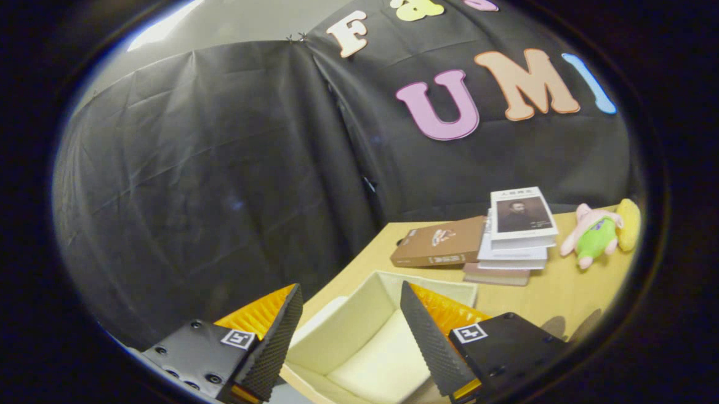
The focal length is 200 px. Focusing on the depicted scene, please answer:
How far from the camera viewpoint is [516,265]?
0.993ft

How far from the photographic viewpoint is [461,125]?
2.126 feet

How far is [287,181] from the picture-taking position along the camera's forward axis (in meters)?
0.733

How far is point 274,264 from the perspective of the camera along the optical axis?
0.654 meters

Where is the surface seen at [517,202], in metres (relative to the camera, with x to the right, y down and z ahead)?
(0.437, -0.003, 0.434)

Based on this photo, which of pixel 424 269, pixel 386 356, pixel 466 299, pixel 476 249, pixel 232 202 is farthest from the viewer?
pixel 232 202

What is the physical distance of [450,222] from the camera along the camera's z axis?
0.571 meters

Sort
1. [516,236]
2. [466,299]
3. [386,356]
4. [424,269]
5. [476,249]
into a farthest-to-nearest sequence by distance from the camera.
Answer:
[424,269] > [476,249] > [516,236] > [386,356] > [466,299]

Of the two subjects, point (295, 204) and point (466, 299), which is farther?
point (295, 204)

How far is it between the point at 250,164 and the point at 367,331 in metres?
0.683

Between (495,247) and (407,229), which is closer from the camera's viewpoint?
(495,247)

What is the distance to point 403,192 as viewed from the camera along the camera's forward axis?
0.963 m

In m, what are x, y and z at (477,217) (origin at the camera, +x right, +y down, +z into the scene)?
(0.337, 0.049, 0.507)

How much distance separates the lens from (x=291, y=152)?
75.2 centimetres

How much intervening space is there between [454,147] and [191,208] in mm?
982

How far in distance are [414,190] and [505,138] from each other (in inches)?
19.55

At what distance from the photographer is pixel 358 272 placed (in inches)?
24.18

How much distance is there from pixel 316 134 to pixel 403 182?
1.564ft

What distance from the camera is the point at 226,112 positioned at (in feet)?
1.876

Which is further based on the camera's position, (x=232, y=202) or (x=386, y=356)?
(x=232, y=202)

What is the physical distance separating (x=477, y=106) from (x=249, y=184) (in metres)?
0.882

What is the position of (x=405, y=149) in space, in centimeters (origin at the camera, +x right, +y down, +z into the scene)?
(20.4, -27.0, 85.6)

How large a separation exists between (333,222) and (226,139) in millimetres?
584
